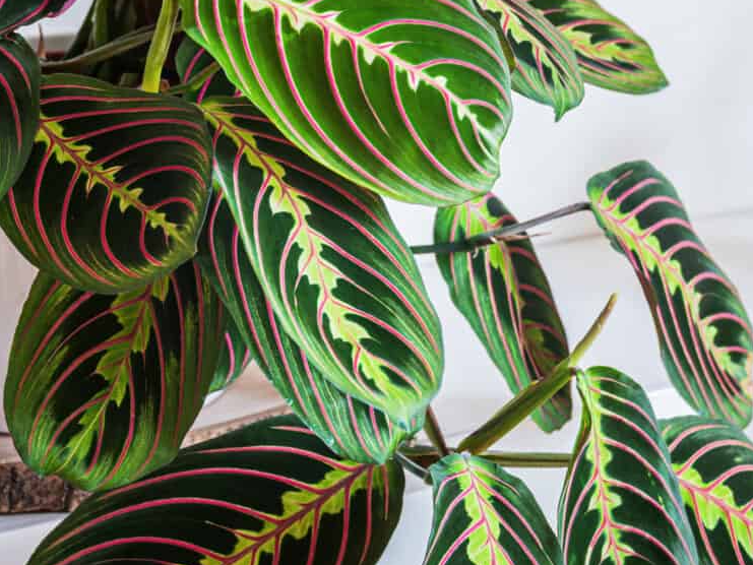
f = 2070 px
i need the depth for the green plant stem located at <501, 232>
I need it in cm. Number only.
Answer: 73.7
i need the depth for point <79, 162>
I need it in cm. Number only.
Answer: 61.4
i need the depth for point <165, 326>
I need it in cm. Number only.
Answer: 64.5
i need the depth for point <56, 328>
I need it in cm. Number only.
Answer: 64.3
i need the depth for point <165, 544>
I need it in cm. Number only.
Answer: 65.5
